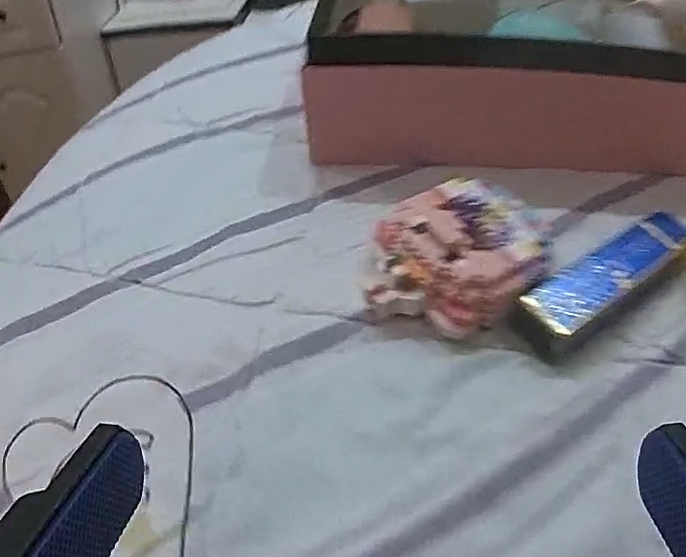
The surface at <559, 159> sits 8.8in from the camera.
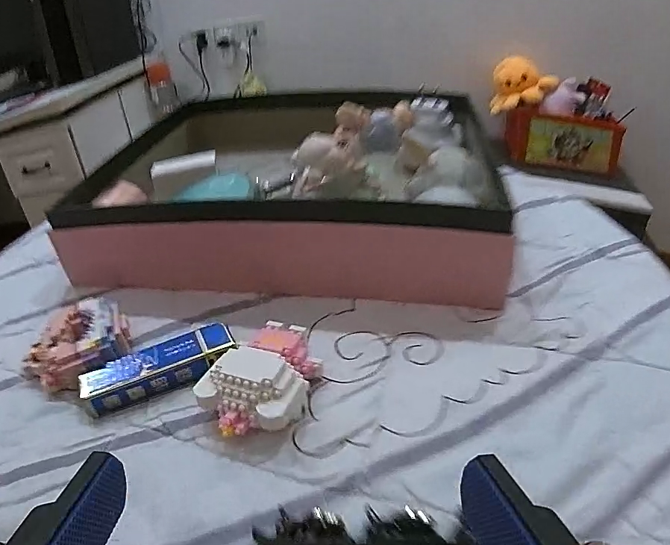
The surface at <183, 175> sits 12.1in from the camera.
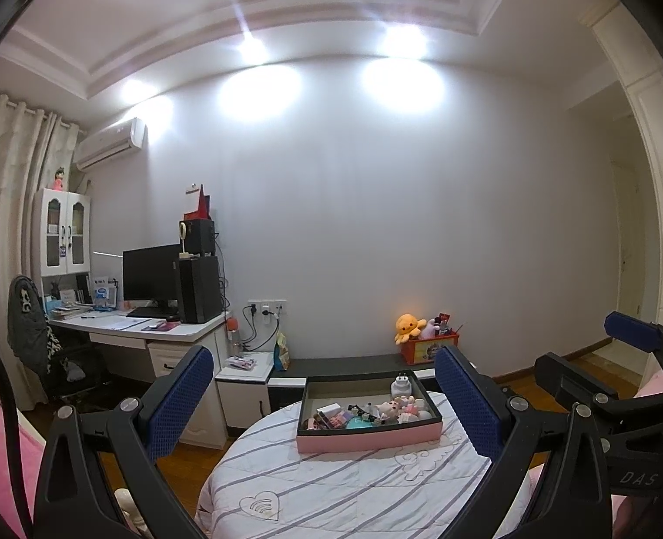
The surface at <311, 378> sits 24.5in from the camera.
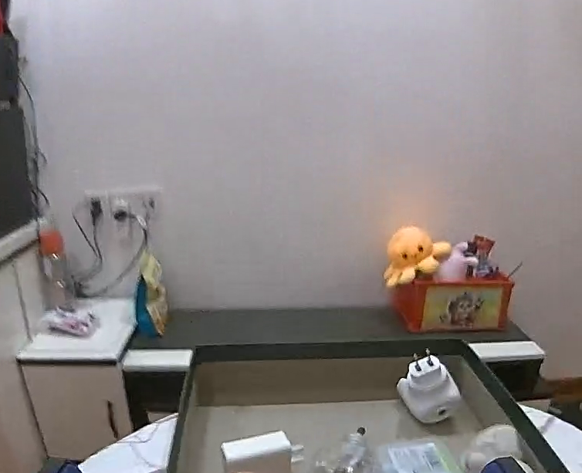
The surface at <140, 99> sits 50.9in from the camera.
